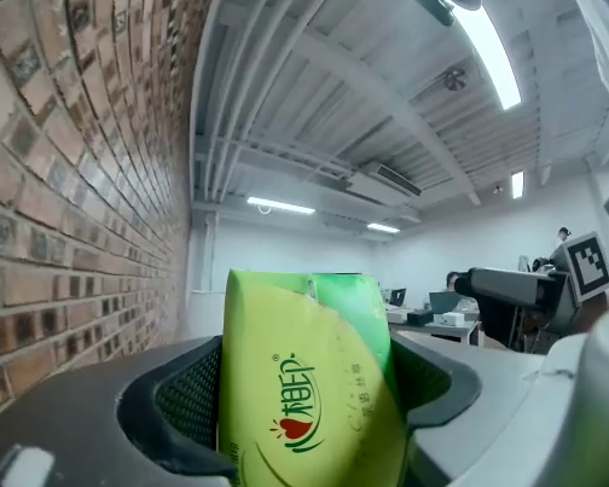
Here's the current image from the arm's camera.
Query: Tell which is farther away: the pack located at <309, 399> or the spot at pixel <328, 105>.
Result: spot at pixel <328, 105>
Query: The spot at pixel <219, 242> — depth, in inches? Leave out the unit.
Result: 138.5
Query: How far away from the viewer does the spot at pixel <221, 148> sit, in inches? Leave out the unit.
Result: 67.3
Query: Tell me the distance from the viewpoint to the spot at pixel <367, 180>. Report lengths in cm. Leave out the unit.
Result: 258.7
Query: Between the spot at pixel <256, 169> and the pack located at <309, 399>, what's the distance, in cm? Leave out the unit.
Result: 257.4
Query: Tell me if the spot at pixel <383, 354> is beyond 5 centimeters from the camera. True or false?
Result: true
